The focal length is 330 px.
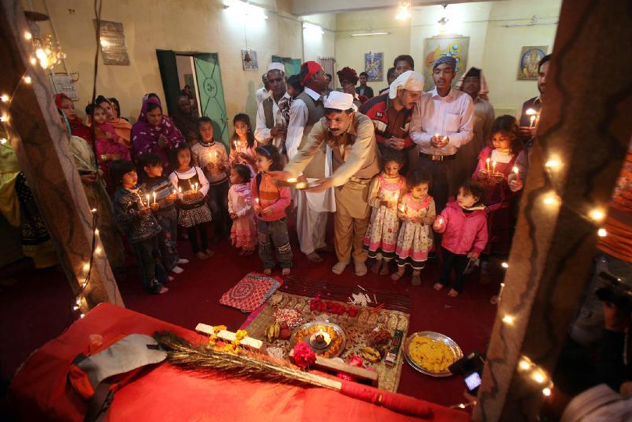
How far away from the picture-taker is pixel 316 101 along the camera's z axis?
14.2 feet

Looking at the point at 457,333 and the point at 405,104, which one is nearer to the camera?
the point at 457,333

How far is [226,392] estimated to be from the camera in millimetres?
1666

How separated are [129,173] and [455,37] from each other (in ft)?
36.6

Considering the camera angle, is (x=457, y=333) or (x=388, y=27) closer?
(x=457, y=333)

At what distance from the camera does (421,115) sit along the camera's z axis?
13.0ft

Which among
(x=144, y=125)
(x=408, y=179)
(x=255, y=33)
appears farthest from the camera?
(x=255, y=33)

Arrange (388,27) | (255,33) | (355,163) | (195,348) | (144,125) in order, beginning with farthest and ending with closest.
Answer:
(388,27)
(255,33)
(144,125)
(355,163)
(195,348)

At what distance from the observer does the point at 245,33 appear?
780cm

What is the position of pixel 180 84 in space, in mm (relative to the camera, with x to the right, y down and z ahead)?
(-2797, -2621, 6909)

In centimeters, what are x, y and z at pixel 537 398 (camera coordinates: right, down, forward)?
(98, 82, 139)

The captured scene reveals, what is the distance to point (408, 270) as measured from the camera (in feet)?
13.4

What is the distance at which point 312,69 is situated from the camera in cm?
443

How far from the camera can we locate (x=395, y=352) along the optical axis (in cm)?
290

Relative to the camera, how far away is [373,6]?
8440 millimetres

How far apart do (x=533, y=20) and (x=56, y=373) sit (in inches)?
528

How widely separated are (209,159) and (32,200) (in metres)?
2.00

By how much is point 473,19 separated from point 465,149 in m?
8.79

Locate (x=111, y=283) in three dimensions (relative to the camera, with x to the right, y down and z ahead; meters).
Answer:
(-1.54, 0.55, 2.52)

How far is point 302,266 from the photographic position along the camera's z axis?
437cm

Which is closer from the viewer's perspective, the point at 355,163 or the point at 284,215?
the point at 355,163

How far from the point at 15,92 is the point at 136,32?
4.31 m

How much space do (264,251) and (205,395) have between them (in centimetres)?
256
